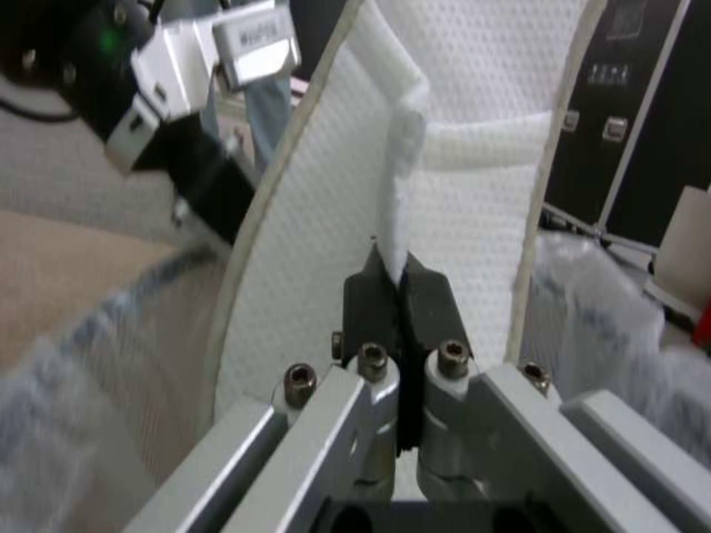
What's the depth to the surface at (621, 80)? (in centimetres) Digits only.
218.9
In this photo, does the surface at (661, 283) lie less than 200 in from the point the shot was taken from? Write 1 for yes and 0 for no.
1
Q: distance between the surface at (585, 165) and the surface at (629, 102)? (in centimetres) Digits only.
36.4
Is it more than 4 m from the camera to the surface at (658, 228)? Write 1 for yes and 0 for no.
0
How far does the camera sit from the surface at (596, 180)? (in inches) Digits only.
91.3
